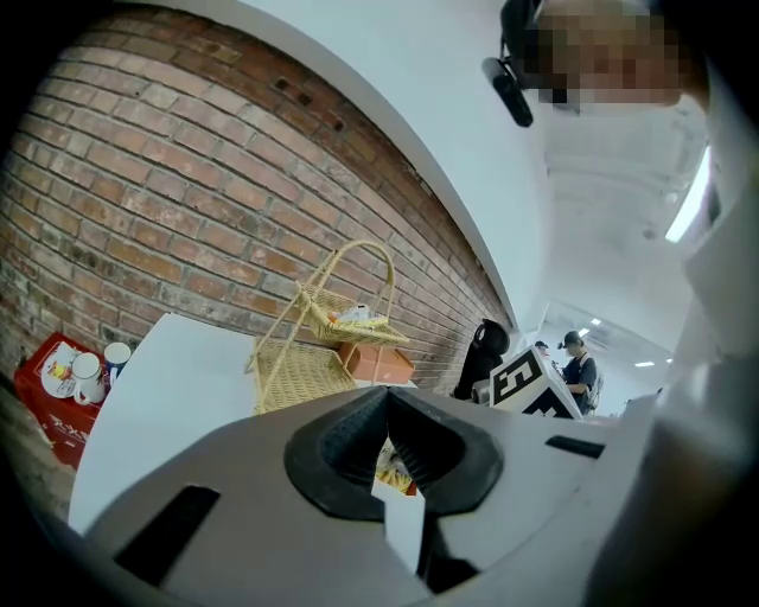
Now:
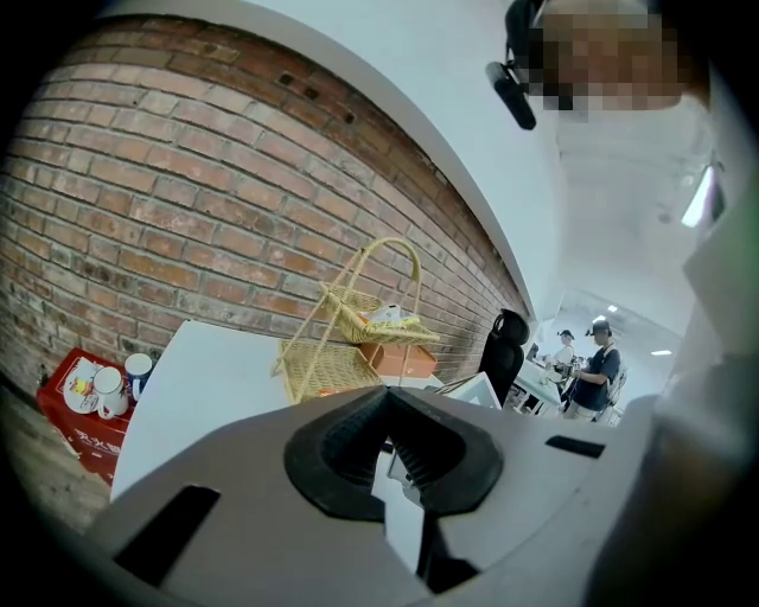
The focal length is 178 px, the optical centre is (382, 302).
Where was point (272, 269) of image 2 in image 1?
[253, 268]
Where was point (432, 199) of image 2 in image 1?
[415, 209]
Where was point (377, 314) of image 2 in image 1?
[346, 314]
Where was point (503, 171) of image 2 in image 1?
[487, 184]
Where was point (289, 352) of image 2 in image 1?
[264, 350]
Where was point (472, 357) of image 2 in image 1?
[454, 366]
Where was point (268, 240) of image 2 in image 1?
[251, 238]
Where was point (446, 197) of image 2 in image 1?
[430, 207]
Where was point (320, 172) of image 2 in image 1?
[307, 176]
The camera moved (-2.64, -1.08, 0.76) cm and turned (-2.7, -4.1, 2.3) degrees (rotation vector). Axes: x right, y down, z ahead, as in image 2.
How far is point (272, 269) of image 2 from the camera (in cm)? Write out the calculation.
Match in image 1: (253, 268)
Lens distortion: too large to triangulate
Depth by eye ≈ 39.3 cm
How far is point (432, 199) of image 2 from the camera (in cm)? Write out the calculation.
Match in image 1: (415, 209)
Lens distortion: too large to triangulate
Depth by eye ≈ 57.1 cm
